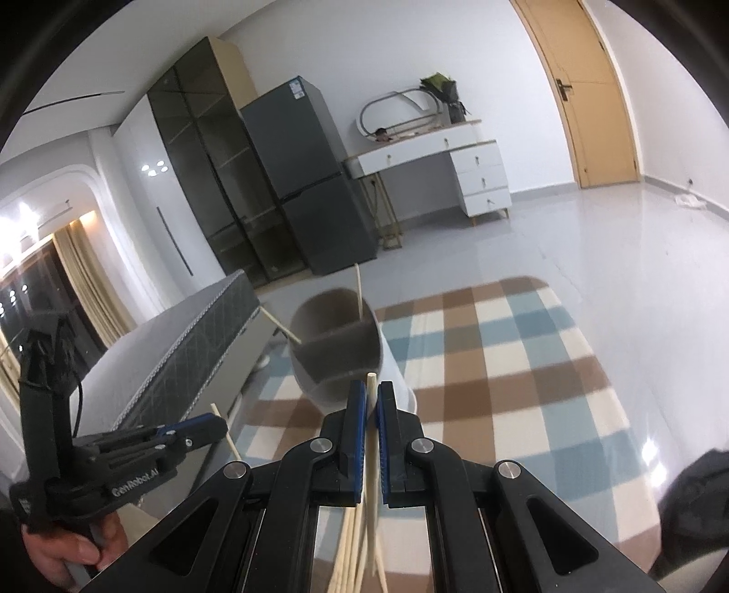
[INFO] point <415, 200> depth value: 2.13m
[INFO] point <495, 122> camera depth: 1.65m
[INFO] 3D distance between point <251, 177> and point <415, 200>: 1.29m
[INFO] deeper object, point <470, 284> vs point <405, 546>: point <470, 284>
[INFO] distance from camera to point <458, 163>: 1.52m
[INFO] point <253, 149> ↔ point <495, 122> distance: 1.82m
